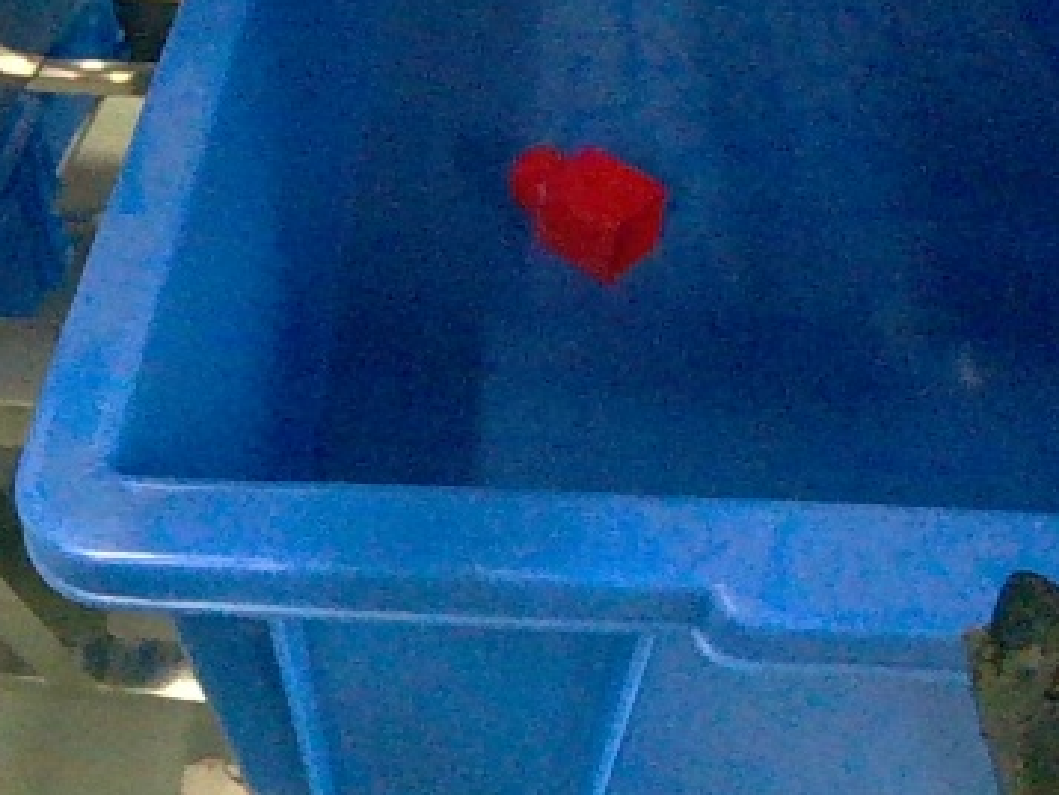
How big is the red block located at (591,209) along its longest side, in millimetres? 64 millimetres
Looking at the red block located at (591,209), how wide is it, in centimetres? 4.5 centimetres
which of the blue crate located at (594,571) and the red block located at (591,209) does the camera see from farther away The red block
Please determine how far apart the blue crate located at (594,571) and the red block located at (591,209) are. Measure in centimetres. 28.1 centimetres
